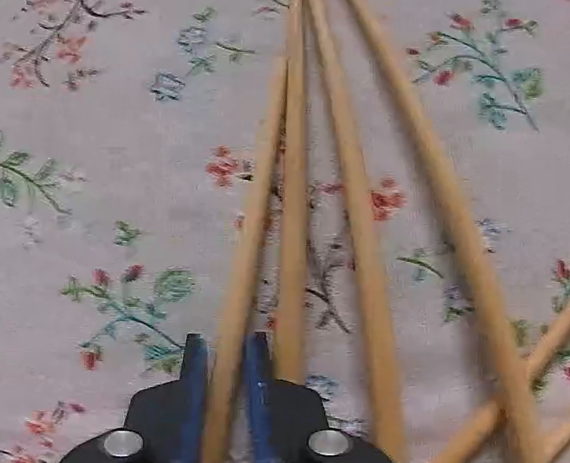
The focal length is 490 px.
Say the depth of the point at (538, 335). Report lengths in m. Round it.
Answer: 0.12 metres
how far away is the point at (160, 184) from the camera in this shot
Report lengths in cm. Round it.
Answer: 13 centimetres
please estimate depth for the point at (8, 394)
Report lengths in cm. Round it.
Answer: 12 centimetres
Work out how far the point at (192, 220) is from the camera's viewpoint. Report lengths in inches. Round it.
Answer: 5 inches
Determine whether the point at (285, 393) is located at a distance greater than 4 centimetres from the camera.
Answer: yes
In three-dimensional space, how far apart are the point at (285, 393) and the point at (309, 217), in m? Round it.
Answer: 0.05 metres
